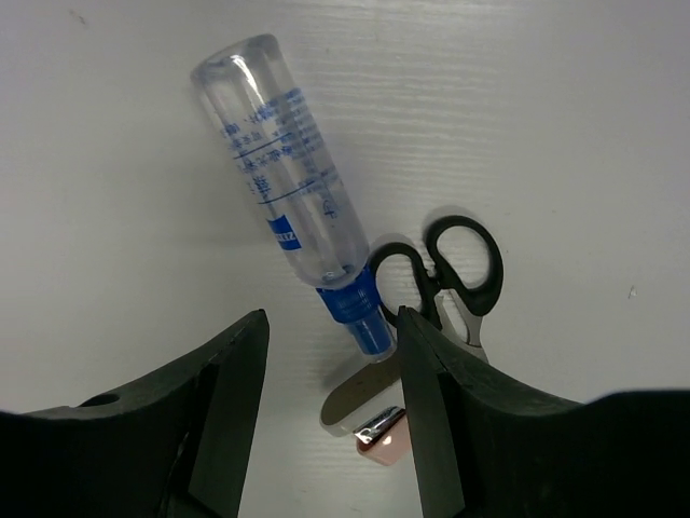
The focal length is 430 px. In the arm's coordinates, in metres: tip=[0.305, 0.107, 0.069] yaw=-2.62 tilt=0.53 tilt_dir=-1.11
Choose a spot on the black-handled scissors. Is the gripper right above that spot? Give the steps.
Black-handled scissors: pixel (478, 301)
Going straight down, the gripper lands at: (332, 292)
Gap right in the picture ≈ 0.066 m
Gap up in the picture ≈ -0.015 m
Picture right, in the arm's axes = (cos(yaw), sin(yaw)) = (cos(-2.62), sin(-2.62)) = (-0.867, -0.498)
Picture up, in the arm's axes = (-sin(yaw), cos(yaw)) = (0.498, -0.867)
Move = gap right × picture right + gap up × picture up = 0.066 × (-0.867, -0.498) + (-0.015) × (0.498, -0.867) = (-0.065, -0.020) m
Target = tip + move = (0.305, 0.107) + (-0.065, -0.020) = (0.240, 0.087) m
Length of the move = √((-0.065)² + (-0.020)²) = 0.068 m
Lined up (within 0.02 m)? 0.068 ≥ 0.02, so no
